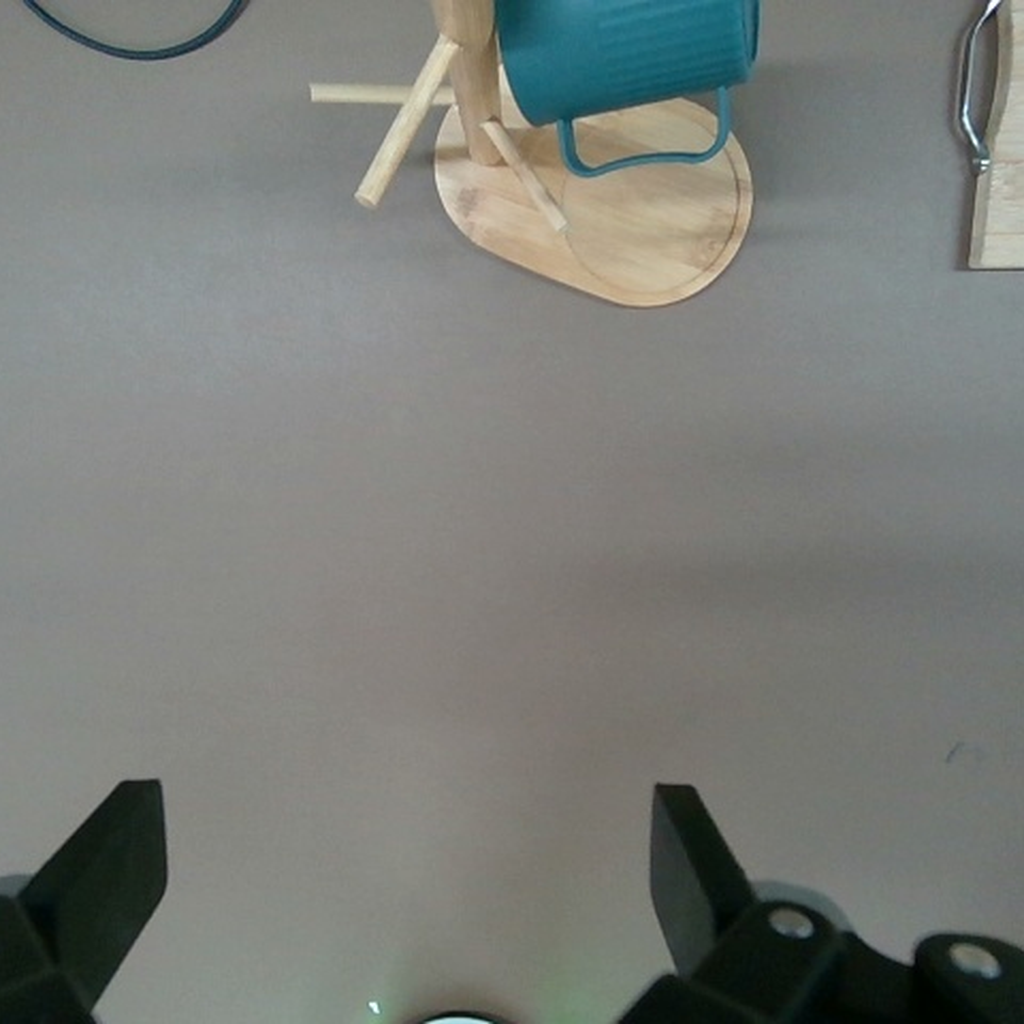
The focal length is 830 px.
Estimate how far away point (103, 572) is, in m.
0.643
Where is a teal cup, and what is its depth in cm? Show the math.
Position in the image: (583, 58)
Endpoints: (510, 88), (726, 88)
Size in pixels = 726 - 510 = 216 px
True size ~ 9.1 cm
Depth = focal length * true size / size in pixels = 830 * 9.1 / 216 = 35.0 cm
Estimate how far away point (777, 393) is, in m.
0.586
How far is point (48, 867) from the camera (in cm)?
12.1
